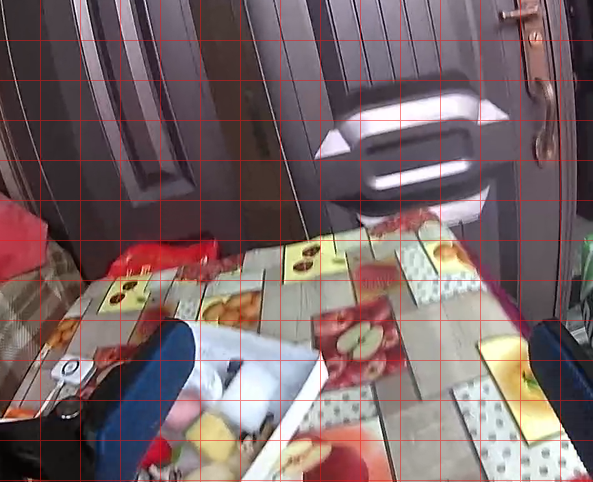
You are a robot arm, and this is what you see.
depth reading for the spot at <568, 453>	272 mm
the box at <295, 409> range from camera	424 mm
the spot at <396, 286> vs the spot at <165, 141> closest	the spot at <396, 286>
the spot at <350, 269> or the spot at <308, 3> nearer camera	the spot at <350, 269>
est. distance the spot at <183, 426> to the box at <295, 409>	141 mm
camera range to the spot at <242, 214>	1049 mm
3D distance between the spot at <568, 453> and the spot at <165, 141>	1035 mm
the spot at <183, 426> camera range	436 mm
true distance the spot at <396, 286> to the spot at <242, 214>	557 mm
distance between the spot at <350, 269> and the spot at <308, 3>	610 mm
